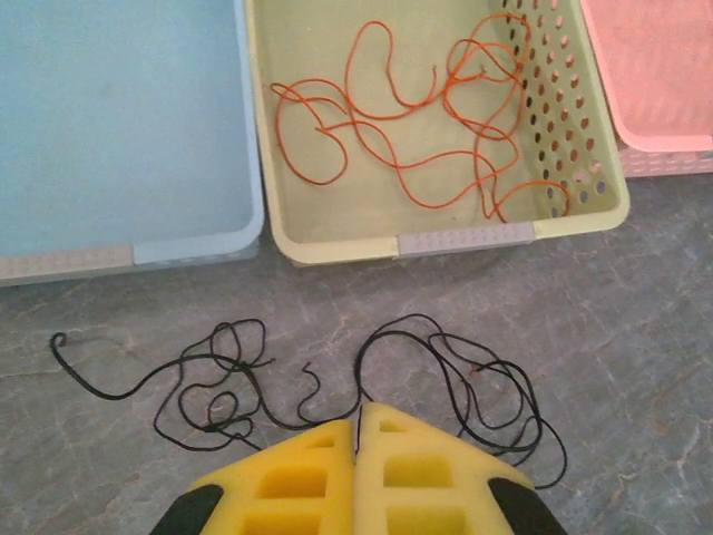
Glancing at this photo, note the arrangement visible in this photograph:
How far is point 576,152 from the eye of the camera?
0.29 metres

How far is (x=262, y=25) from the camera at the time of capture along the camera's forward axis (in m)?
0.34

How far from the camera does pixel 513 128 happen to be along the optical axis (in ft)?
1.13

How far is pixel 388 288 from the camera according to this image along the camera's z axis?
0.31 metres

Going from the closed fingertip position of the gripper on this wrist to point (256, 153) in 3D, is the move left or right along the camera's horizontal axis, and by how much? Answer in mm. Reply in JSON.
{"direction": "left", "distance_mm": 51}

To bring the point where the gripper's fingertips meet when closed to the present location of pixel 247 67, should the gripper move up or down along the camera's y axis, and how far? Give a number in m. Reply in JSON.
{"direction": "up", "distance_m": 0.146}

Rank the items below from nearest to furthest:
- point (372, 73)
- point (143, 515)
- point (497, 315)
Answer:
point (143, 515)
point (497, 315)
point (372, 73)

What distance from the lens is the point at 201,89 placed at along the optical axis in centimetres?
32.2

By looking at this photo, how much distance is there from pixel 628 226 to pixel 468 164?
0.461ft

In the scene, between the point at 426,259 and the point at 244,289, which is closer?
the point at 244,289

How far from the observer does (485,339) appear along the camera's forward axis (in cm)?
31.4

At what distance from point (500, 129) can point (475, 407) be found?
213 millimetres

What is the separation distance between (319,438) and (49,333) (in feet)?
0.90

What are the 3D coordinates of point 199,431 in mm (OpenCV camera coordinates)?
(-97, 104, 279)

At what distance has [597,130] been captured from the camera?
0.884 ft

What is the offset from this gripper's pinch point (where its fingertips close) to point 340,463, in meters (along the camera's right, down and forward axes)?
(-0.003, -0.004, -0.024)

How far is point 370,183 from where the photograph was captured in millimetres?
323

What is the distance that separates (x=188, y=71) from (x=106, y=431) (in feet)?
0.84

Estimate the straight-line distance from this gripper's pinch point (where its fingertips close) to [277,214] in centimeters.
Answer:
15.4

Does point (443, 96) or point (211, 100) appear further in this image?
point (443, 96)

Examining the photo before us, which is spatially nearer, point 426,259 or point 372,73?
point 426,259

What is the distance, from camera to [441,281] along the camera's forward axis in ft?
1.05

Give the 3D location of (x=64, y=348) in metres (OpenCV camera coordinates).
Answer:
(-0.184, 0.051, 0.278)

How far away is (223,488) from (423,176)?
29.5 centimetres

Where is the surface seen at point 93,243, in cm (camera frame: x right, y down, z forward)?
(-17.2, -1.7, 29.1)

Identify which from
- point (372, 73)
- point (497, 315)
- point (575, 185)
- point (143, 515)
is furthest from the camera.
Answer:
point (372, 73)

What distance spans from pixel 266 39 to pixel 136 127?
11.8 centimetres
